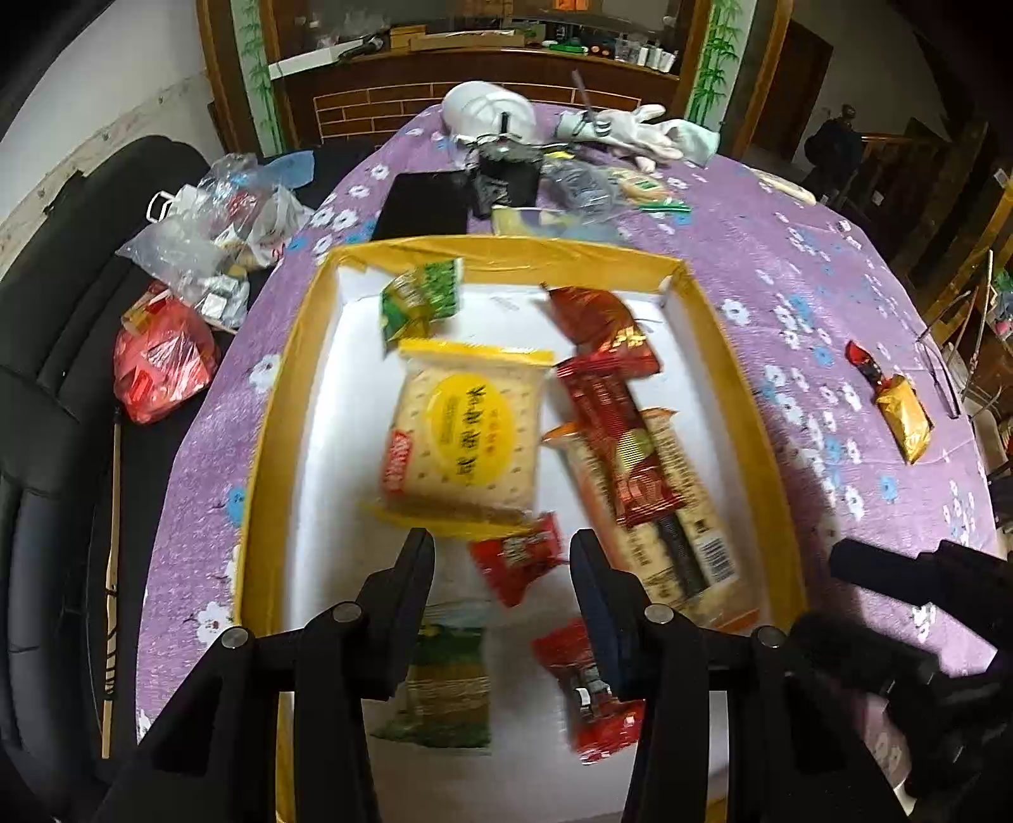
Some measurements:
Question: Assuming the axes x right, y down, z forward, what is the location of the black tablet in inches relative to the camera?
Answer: (-2.6, -8.0, 11.4)

